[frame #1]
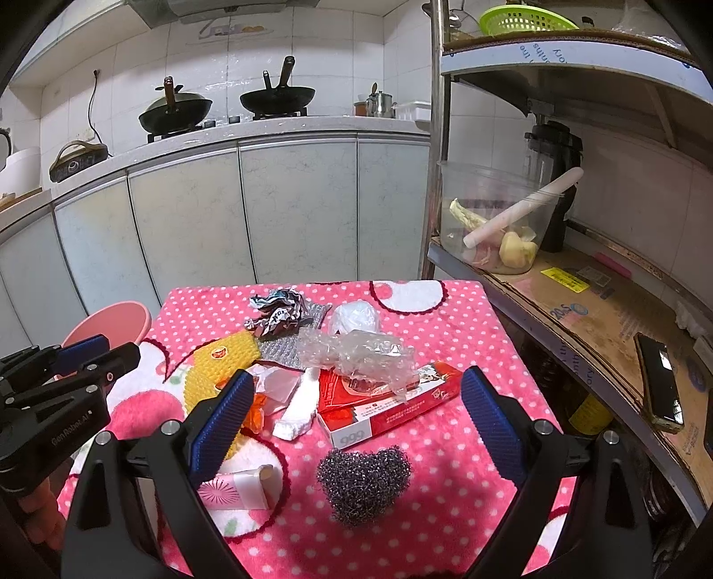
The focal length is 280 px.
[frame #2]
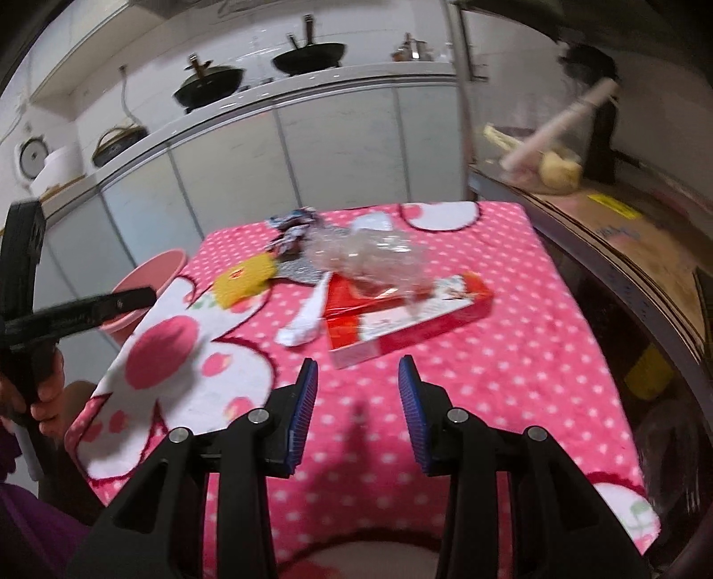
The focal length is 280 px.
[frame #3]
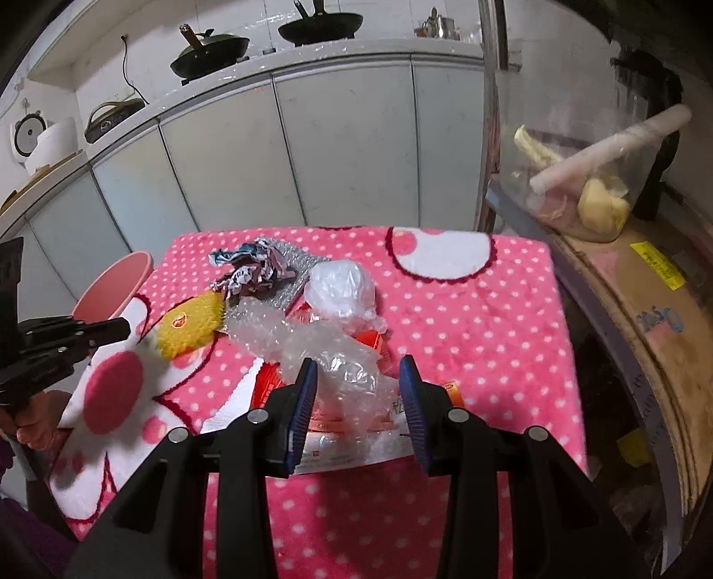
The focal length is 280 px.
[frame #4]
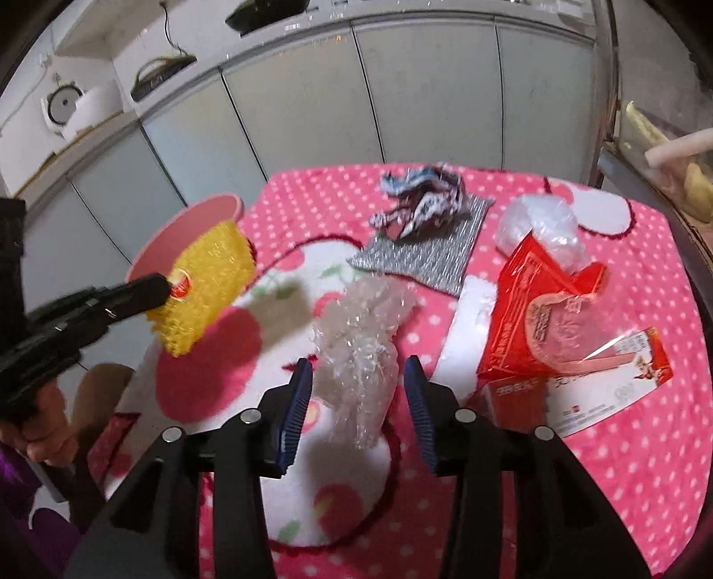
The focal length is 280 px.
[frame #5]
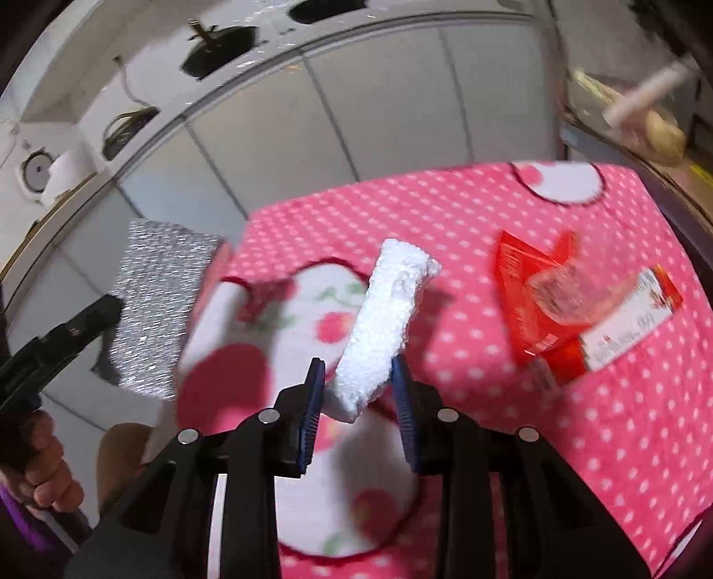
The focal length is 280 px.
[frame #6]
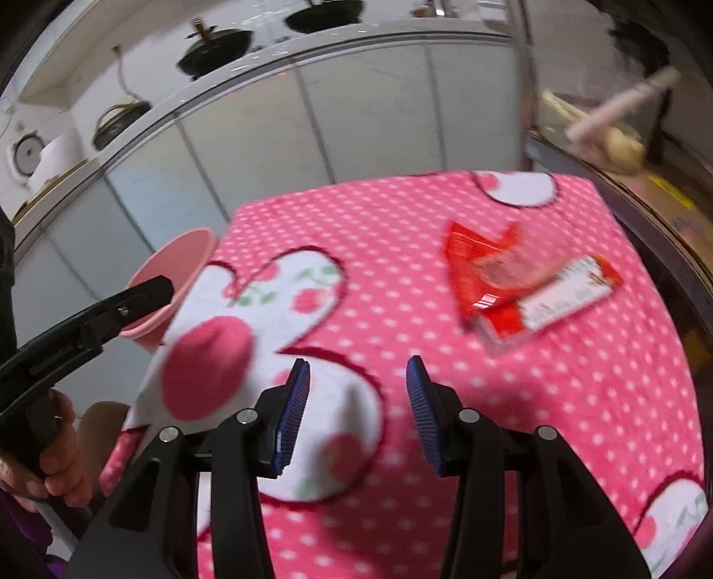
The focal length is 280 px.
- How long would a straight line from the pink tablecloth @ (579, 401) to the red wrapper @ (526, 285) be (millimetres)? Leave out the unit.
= 88
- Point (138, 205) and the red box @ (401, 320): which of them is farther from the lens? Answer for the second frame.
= point (138, 205)
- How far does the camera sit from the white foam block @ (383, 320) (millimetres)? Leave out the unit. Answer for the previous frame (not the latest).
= 129
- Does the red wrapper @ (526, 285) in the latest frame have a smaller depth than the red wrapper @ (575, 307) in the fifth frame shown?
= No
